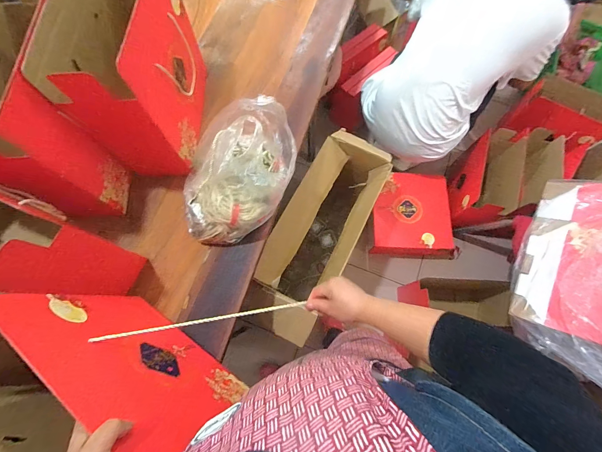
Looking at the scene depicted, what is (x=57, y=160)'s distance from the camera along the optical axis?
2.017 ft

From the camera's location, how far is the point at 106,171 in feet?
2.239

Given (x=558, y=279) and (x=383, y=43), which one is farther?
(x=383, y=43)

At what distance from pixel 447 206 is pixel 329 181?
0.639 m

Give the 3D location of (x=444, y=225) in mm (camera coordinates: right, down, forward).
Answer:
(638, -2, 1283)

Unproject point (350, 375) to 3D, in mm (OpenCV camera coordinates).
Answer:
(40, 121, 238)

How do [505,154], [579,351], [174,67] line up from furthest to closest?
[505,154] > [579,351] > [174,67]

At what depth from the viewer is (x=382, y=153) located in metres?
1.019

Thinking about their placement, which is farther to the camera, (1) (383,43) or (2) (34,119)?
(1) (383,43)

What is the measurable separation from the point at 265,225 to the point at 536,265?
2.843 feet

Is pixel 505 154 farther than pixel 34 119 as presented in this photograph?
Yes

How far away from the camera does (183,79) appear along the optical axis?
700 mm

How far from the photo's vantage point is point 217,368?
60.7cm

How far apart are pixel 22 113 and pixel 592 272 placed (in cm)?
136.8

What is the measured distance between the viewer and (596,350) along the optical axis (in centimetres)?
72.1

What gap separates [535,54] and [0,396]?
4.924ft

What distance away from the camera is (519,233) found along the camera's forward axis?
998 mm

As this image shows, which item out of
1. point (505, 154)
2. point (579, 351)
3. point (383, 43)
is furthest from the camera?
point (383, 43)

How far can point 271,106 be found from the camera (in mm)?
657

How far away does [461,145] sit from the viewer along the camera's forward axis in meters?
1.528

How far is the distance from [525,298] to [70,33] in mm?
1318

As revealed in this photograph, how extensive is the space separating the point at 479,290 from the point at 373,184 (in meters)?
0.649

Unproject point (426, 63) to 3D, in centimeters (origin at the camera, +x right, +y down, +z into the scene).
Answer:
(41.3, -53.5, 94.8)
